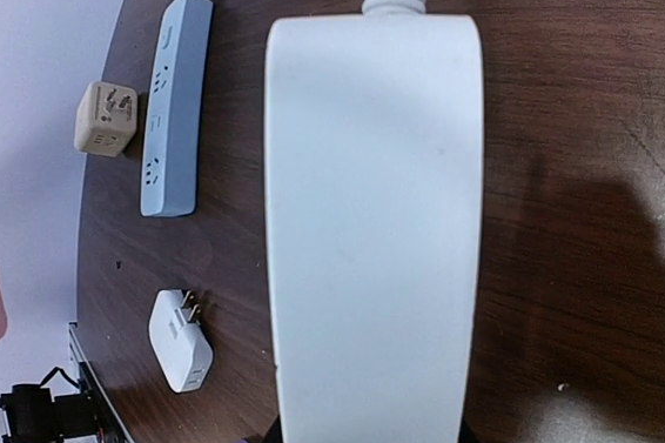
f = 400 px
### Along the hand's own axes, what displacement gets it to the white power strip at (x=173, y=115) in inches?
left: 5.0; up: 1.8; forward: 7.4

